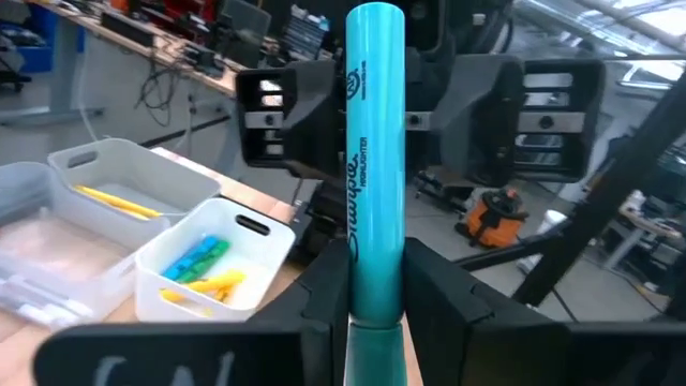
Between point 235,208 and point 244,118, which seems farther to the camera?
point 235,208

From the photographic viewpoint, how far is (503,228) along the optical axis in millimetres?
3206

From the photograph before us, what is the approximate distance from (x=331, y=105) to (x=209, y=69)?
1.90 m

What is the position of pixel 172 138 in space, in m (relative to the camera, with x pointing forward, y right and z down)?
(2.675, -1.345, -0.443)

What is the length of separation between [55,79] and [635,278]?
6.02m

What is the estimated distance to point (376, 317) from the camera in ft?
0.29

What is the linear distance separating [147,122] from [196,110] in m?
0.55

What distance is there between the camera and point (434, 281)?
7.4 cm

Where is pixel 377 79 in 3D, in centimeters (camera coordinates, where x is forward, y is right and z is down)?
(9.0, 0.8, -3.0)

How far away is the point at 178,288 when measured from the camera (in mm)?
351

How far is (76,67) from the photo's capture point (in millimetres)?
2216

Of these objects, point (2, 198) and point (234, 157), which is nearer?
point (2, 198)

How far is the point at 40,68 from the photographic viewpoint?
2.62 m

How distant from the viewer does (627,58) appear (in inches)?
166.88

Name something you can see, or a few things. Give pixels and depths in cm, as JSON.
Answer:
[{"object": "cyan highlighter", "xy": [374, 161], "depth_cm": 9.1}]

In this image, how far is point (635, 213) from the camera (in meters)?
4.20

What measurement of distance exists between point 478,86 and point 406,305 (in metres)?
0.10

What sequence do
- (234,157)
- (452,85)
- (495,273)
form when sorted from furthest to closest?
(495,273) > (234,157) > (452,85)
